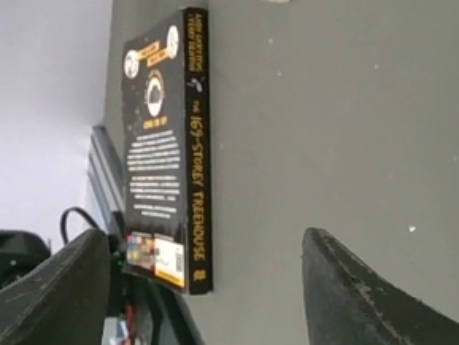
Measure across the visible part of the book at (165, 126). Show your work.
Actual size ≈ 19.3 cm
Opposite edges: (163, 21), (169, 285)
Size in the image = sqrt((169 - 163)^2 + (285 - 21)^2) = 264 px
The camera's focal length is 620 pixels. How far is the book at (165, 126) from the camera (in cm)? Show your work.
Depth = focal length * actual size / size in the image = 620 * 19.3 / 264 = 45.3 cm
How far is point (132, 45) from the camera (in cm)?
52.6
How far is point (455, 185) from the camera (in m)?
0.207
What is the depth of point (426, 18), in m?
0.220
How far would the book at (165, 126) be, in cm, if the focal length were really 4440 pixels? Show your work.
Depth = focal length * actual size / size in the image = 4440 * 19.3 / 264 = 324.6 cm
